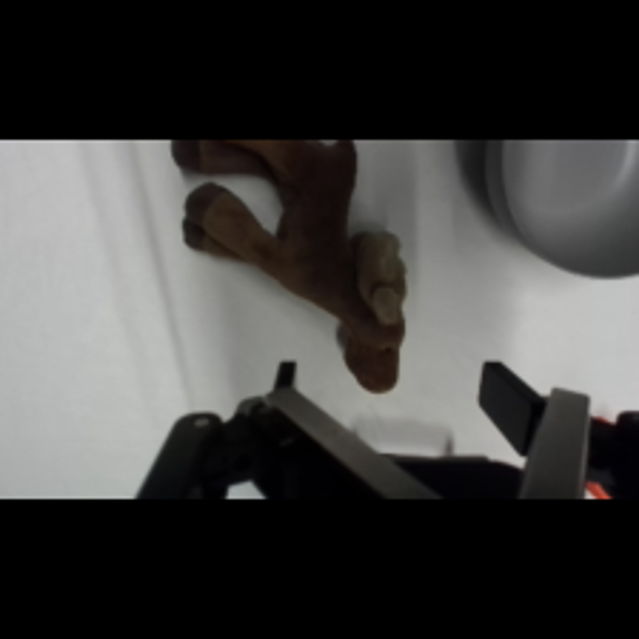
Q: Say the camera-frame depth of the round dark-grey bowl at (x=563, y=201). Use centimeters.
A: 27.8 cm
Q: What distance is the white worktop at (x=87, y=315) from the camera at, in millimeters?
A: 286 mm
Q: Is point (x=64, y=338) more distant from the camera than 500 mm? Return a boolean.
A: False
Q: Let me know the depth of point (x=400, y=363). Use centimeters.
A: 31.4 cm
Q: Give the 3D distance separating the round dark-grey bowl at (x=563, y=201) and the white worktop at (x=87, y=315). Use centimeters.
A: 40.0 cm
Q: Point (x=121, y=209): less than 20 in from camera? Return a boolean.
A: True
